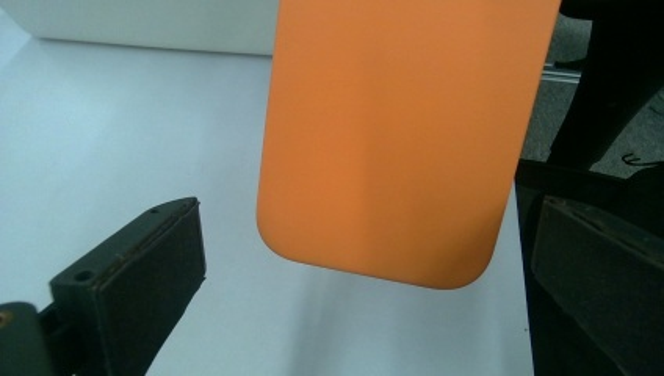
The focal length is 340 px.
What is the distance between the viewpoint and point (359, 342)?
0.547ft

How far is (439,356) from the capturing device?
0.532ft

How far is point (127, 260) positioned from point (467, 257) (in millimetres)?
83

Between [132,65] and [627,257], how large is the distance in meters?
0.33

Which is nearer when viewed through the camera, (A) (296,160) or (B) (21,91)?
(A) (296,160)

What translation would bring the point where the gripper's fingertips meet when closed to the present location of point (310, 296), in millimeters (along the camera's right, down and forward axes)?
(-21, 50, 65)

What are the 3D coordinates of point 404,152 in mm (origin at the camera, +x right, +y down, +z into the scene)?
(20, -10, 92)

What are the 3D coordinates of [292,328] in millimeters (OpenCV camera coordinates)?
(-20, 71, 171)

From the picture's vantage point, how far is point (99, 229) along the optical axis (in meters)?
0.20

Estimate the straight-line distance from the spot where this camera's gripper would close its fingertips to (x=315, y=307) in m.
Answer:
0.09

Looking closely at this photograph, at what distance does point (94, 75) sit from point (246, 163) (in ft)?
0.53

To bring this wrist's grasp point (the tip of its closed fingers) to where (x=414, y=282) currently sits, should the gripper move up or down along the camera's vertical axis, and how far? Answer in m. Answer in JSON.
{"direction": "down", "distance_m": 0.022}

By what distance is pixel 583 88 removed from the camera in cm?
37.7

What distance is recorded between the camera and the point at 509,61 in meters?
0.09

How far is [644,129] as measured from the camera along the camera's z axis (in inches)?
40.07

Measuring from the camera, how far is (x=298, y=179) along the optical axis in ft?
0.32

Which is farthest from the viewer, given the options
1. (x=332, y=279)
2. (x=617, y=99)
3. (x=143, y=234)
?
(x=617, y=99)

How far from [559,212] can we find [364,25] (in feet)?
0.22

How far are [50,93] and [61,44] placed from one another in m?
0.06

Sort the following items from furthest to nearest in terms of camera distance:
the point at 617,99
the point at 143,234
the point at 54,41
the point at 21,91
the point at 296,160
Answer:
the point at 617,99
the point at 54,41
the point at 21,91
the point at 296,160
the point at 143,234

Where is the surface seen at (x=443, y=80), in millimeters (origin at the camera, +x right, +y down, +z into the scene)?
(29, -28, 88)

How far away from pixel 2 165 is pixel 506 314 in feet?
1.07

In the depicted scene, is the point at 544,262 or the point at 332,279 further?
the point at 332,279

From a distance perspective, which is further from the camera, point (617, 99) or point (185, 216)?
point (617, 99)

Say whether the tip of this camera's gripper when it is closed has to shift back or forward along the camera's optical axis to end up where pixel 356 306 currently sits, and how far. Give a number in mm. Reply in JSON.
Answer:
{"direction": "forward", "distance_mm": 62}

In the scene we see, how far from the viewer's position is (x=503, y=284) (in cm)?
17.8

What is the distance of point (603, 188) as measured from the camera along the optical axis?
0.36 meters
